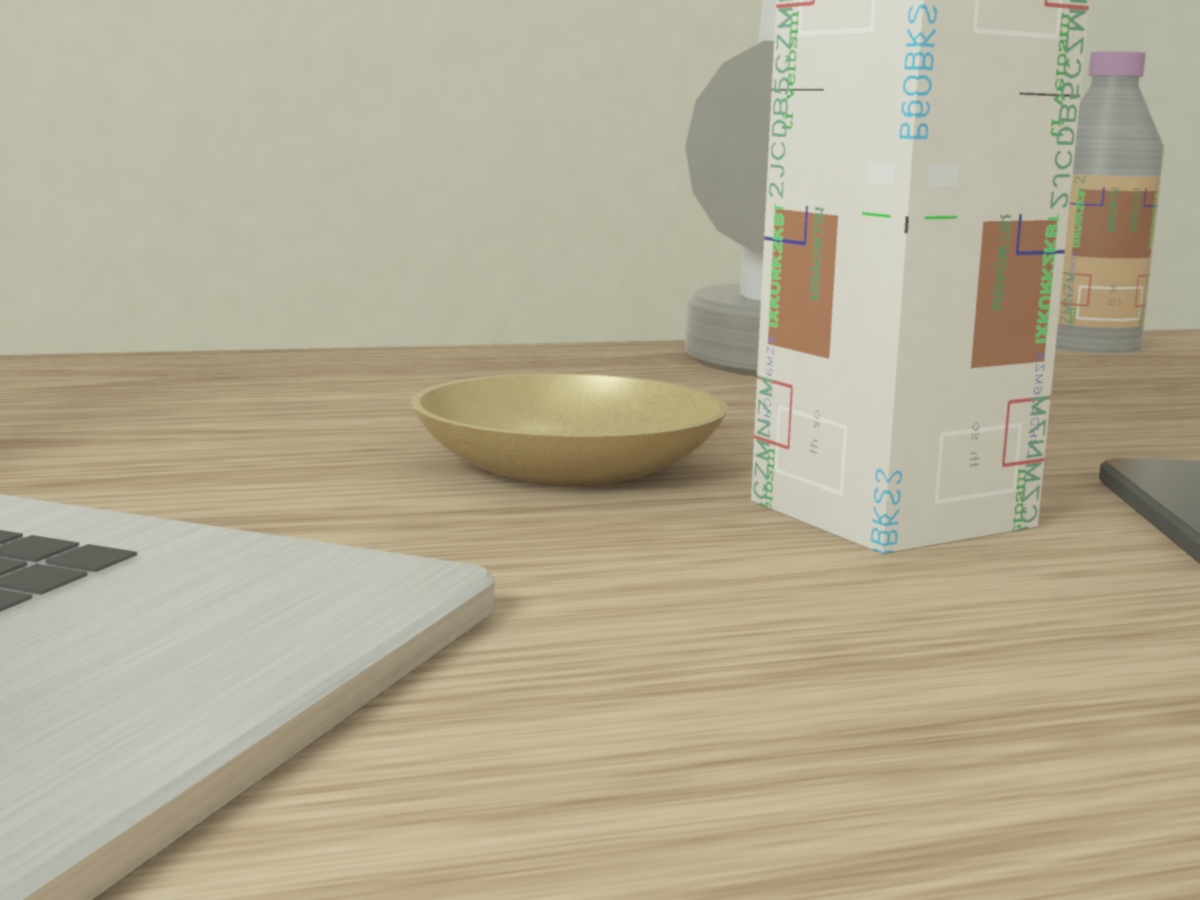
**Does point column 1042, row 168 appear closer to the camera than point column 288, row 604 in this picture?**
no

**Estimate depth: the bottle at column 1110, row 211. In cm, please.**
80.6 centimeters

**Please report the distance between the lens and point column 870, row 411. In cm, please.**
42.7 centimeters

